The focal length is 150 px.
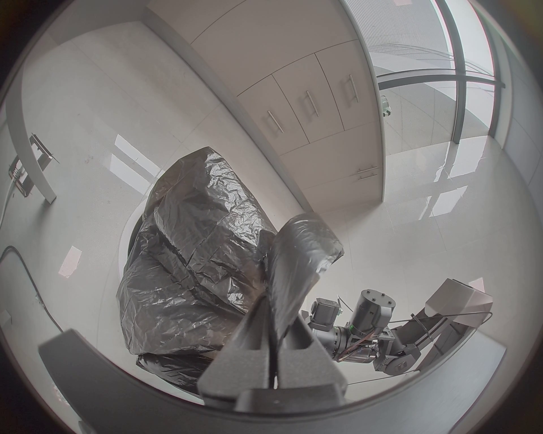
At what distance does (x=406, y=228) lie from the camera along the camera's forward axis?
3.012 feet

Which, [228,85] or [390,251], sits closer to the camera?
[228,85]

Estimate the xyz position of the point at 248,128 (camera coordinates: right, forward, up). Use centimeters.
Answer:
(-14.1, 83.0, 55.6)

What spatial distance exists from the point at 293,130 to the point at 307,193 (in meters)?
0.566

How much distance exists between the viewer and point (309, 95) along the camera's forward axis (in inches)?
22.91

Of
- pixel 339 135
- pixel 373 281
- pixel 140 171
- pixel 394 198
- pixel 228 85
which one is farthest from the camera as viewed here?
pixel 394 198

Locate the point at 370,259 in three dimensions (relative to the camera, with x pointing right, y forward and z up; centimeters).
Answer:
(77.5, 99.4, -32.8)

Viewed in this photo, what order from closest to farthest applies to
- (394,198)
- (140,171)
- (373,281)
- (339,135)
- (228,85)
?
1. (140,171)
2. (228,85)
3. (339,135)
4. (373,281)
5. (394,198)

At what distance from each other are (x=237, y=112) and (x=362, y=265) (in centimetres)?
137.6

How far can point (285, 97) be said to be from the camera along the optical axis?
60.8cm

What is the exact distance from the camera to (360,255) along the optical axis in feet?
3.446

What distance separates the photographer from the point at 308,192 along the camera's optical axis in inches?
47.58

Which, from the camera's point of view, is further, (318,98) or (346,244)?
(346,244)

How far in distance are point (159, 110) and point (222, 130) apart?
33.2cm

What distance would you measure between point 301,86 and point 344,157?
0.517 m

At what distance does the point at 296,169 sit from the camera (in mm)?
1013

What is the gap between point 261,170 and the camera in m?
0.927

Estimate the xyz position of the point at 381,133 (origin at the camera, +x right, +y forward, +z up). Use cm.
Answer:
(64.8, 66.4, 49.6)

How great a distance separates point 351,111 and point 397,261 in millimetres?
1062

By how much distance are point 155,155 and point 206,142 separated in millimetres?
253

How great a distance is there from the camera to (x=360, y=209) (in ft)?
4.038

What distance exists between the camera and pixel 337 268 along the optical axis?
3.635 feet

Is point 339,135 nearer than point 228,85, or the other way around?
point 228,85
